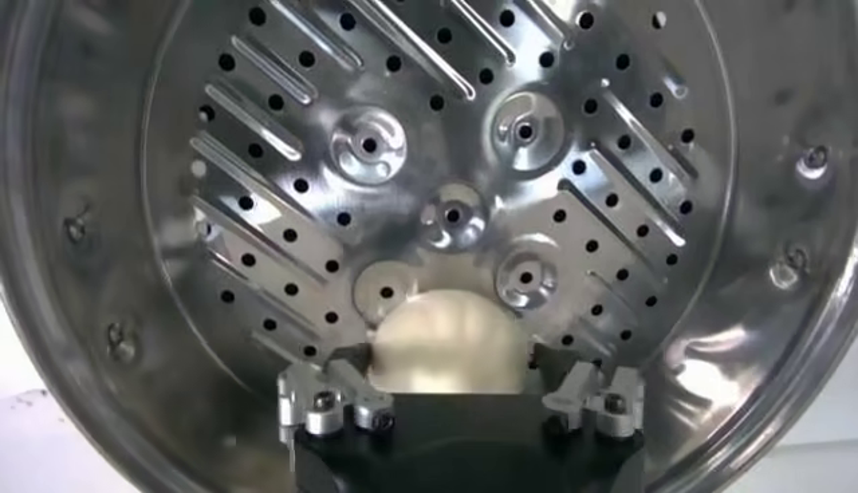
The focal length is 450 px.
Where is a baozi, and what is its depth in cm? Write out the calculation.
Pixel: (443, 344)
Edge pixels: (372, 341), (530, 341)
Apparent span = 530 - 372 = 158 px
Actual span: about 8.4 cm
Depth = focal length * actual span / apparent span = 450 * 8.4 / 158 = 23.9 cm
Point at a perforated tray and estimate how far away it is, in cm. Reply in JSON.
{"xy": [270, 148], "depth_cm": 19.8}
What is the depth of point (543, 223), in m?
0.219
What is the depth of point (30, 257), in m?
0.139
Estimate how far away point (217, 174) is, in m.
0.200
